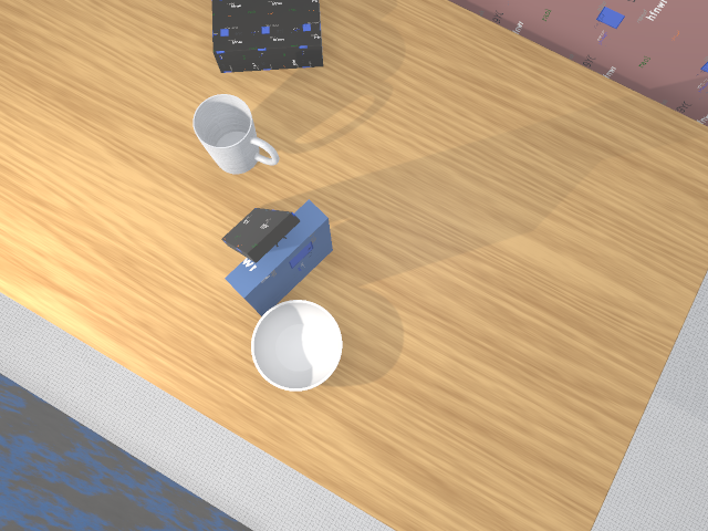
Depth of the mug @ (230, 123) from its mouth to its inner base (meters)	0.10 meters
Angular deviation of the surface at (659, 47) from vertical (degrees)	0°
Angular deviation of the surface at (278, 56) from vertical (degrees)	0°
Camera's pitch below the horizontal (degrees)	77°
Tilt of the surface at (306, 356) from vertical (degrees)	90°
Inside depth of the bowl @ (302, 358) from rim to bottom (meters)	0.04 meters
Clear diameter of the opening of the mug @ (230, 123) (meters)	0.07 meters
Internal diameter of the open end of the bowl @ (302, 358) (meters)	0.11 meters
